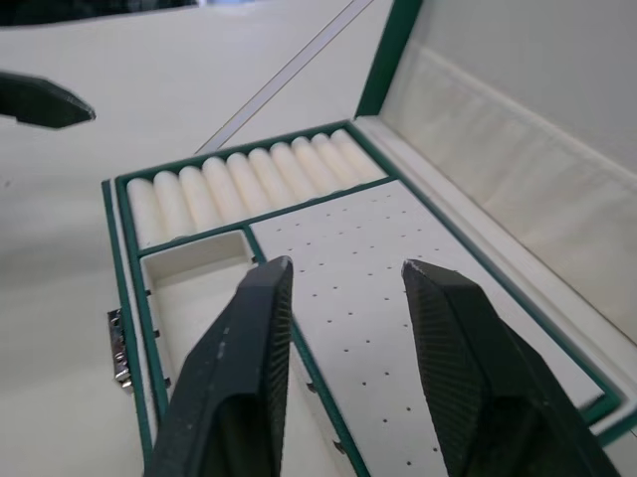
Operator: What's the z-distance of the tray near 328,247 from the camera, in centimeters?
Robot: Looks like 19.0 cm.
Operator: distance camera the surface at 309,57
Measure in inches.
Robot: Roughly 18.9 in.
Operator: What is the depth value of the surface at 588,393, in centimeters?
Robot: It's roughly 14.1 cm from the lens.
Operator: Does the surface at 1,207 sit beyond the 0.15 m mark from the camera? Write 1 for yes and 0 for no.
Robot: 1
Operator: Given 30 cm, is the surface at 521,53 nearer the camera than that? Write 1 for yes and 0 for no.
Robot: 1
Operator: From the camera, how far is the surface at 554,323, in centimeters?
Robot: Estimated at 16.1 cm.
